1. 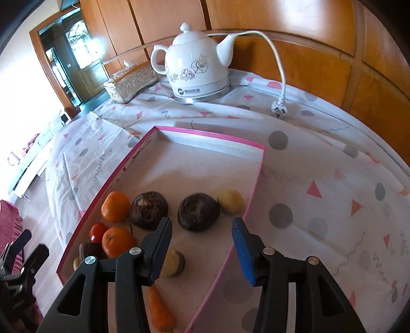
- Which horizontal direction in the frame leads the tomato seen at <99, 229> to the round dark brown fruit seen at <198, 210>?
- Right.
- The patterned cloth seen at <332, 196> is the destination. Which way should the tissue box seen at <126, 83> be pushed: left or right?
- Right.
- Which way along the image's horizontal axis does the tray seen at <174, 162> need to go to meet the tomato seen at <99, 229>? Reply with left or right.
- Left.
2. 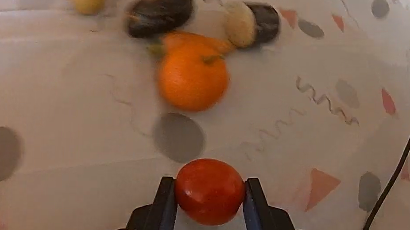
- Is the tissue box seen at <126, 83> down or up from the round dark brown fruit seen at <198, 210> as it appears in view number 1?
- Up.
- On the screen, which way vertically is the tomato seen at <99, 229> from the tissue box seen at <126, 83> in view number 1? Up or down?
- Down.
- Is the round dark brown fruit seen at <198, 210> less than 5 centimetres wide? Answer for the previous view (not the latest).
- Yes.
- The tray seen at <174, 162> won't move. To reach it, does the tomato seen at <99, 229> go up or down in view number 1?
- Up.
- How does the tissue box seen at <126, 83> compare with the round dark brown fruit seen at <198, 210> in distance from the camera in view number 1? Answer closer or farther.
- Farther.
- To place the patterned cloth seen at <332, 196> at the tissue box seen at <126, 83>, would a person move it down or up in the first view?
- Up.
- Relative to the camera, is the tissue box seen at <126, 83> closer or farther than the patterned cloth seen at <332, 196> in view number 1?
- Farther.
